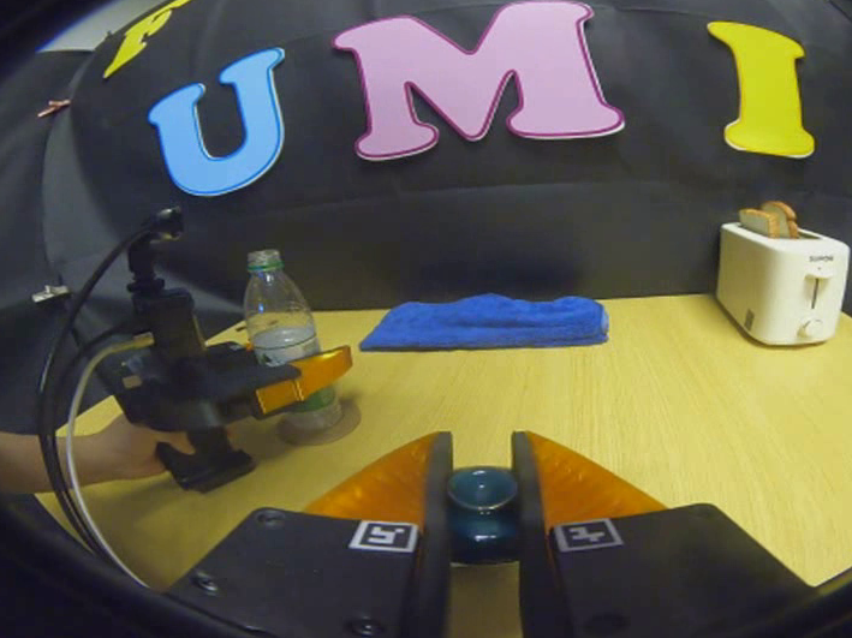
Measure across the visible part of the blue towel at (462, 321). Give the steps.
Physical size: about 33.9 cm
Edges: (378, 324), (608, 318)
Apparent size = sqrt((608 - 378)^2 + (324 - 318)^2) = 230 px
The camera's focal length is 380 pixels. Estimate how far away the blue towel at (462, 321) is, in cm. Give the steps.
Depth = focal length * physical size / apparent size = 380 * 33.9 / 230 = 56.0 cm
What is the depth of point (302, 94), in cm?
46.8
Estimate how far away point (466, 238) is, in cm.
57.2
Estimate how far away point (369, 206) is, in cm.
55.6
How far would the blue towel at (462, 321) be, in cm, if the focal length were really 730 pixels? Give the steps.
Depth = focal length * physical size / apparent size = 730 * 33.9 / 230 = 107.6 cm
